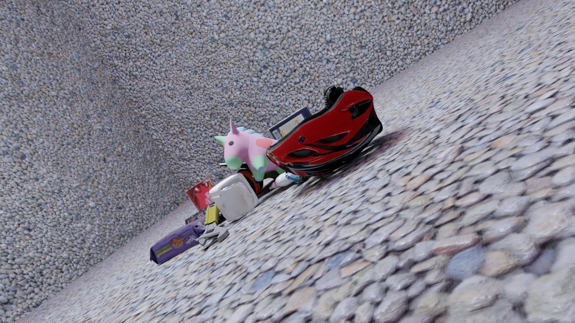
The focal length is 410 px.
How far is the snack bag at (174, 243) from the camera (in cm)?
116.7
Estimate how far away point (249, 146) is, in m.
1.094
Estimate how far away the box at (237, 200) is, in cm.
107.9
